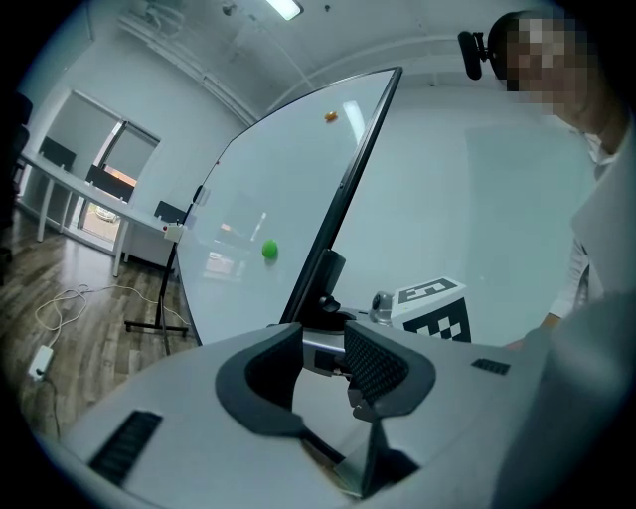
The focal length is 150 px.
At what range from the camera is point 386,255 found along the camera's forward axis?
2.506 feet

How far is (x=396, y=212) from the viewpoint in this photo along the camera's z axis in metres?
0.808

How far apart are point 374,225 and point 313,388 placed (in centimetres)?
102.5

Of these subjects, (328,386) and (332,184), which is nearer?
(332,184)

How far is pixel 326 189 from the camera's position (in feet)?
0.702

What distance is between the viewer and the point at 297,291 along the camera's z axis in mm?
165

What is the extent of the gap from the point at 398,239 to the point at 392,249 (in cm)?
6.7

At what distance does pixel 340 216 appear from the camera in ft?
0.625

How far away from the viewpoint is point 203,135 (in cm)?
160.8

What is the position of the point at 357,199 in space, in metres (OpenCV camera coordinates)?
(0.258, -0.358, 0.994)

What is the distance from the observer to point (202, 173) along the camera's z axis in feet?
5.918

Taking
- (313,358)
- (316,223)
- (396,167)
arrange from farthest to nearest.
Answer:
1. (396,167)
2. (316,223)
3. (313,358)

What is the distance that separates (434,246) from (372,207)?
0.440 m

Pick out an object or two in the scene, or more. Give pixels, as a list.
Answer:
- board [267,198]

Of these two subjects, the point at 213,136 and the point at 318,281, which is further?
the point at 213,136

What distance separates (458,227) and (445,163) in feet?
1.484

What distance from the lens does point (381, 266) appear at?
75.9cm

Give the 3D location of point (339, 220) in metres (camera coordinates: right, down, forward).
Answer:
(0.025, -0.040, 0.190)
